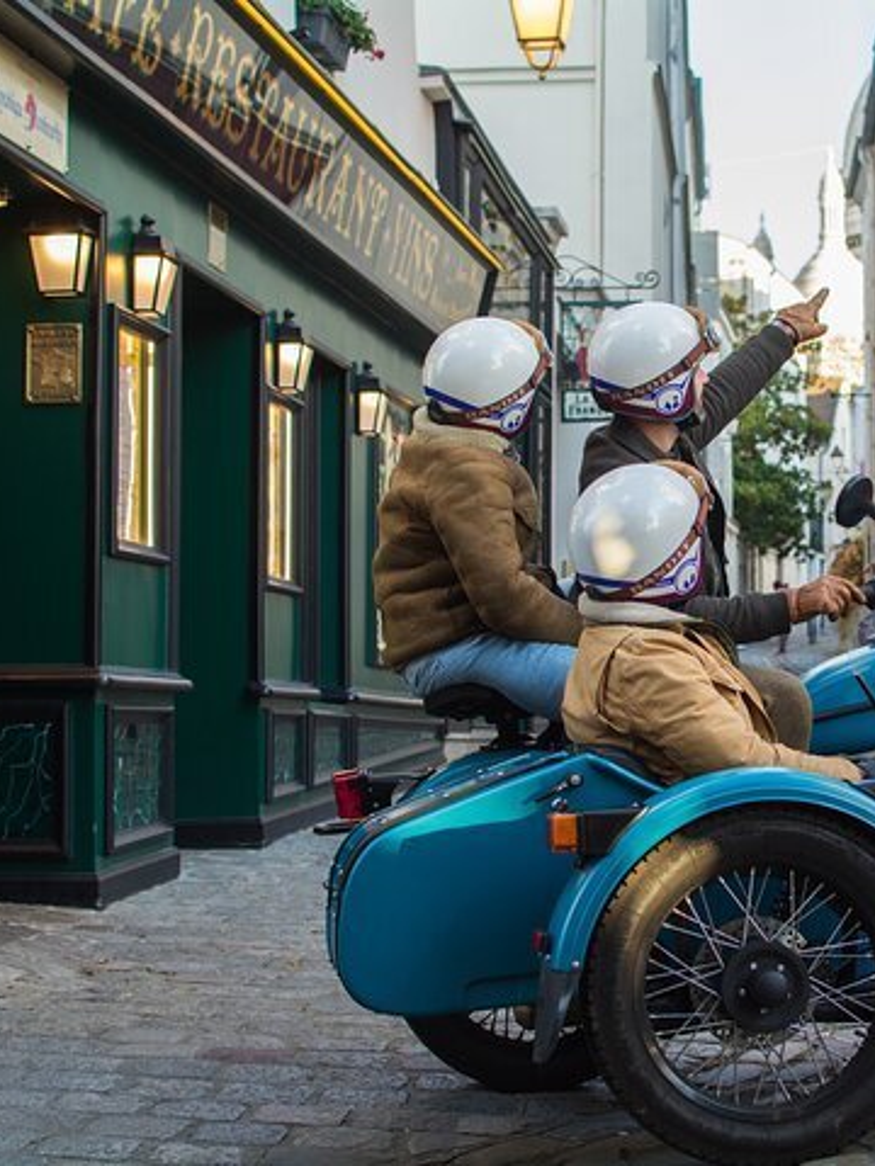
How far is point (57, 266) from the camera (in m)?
7.828
